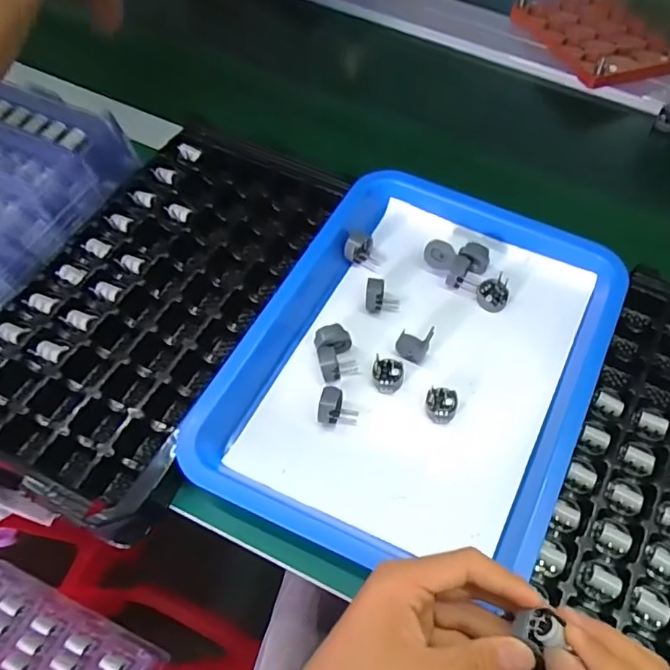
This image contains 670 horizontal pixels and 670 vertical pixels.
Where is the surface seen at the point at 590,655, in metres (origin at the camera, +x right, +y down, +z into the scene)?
(0.115, 0.145, 0.197)

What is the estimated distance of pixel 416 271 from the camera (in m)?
0.48

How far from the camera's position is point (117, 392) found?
1.401ft

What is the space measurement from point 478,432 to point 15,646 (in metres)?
0.51

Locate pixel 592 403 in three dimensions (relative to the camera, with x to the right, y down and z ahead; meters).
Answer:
(0.201, 0.055, 0.364)

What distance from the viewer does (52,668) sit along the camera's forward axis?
52.0 centimetres

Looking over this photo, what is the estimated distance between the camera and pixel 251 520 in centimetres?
41.4

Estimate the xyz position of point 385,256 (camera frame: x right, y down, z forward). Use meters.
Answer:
(0.052, -0.069, 0.489)

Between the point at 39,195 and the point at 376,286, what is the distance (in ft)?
0.93

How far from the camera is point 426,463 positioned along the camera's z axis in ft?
1.24

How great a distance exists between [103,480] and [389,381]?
21.9 centimetres

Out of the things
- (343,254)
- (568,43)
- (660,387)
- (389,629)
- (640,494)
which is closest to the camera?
(389,629)

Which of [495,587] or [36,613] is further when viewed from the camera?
[36,613]

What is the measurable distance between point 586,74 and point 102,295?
1.882 ft

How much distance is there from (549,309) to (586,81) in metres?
0.34

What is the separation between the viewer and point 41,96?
21.35 inches

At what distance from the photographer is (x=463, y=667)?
0.21m

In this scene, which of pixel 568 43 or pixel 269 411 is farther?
pixel 568 43

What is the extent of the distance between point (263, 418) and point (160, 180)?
26.3 cm

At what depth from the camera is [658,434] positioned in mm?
346

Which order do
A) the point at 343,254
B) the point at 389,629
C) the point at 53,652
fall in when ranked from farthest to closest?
the point at 53,652 → the point at 343,254 → the point at 389,629

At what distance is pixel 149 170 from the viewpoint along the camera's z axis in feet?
1.79
